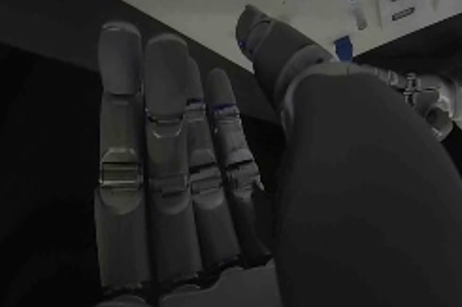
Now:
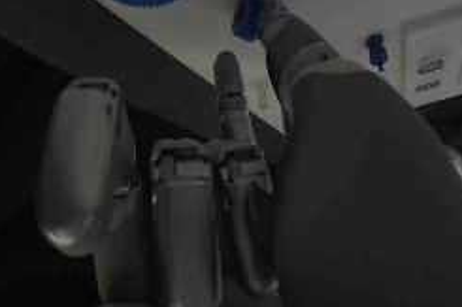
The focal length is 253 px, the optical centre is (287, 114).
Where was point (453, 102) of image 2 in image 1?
[433, 31]
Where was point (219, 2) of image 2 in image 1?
out of view
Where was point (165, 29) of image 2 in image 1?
out of view
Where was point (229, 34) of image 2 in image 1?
out of view
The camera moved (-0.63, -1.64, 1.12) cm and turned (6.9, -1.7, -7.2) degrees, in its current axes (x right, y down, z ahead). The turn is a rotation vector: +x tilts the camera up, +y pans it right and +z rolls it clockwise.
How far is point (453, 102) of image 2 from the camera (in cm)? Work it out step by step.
In image 1: (433, 31)
Lens distortion: too large to triangulate
Depth by eye ≈ 30.6 cm
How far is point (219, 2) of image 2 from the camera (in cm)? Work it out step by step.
In image 1: out of view, so can't triangulate
Depth by eye ≈ 14.2 cm
